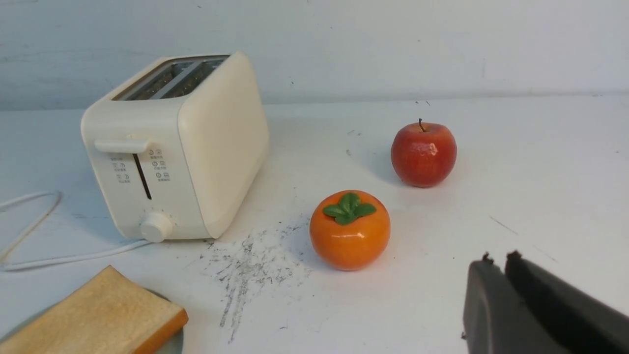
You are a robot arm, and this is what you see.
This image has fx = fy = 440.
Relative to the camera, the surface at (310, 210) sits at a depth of 56 centimeters.
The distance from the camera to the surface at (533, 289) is 9 centimeters.
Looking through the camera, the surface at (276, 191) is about 60 centimeters away.
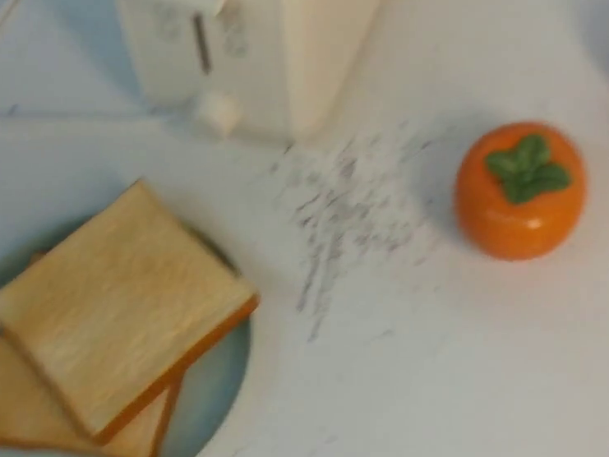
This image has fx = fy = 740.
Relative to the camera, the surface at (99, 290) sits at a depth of 46 centimeters.
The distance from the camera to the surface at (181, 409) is 45 centimeters.
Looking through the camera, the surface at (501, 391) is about 44 centimeters away.
